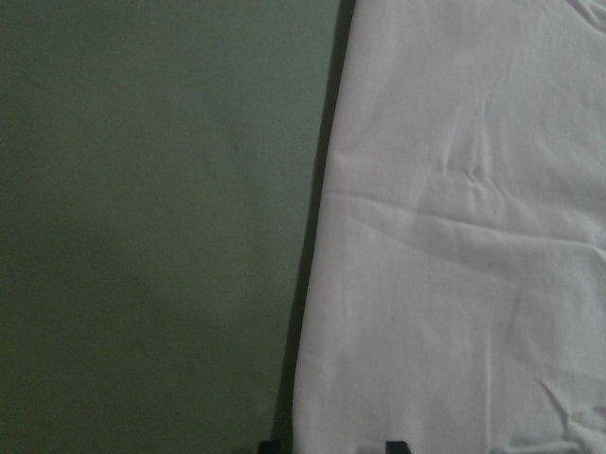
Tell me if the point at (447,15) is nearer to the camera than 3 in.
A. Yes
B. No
B
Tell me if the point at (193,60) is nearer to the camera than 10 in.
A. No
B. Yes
B
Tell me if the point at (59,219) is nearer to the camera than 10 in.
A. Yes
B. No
A
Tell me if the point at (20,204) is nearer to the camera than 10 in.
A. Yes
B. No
A
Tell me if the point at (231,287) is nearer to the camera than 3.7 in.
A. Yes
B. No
B
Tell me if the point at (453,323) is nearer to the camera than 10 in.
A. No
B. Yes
B
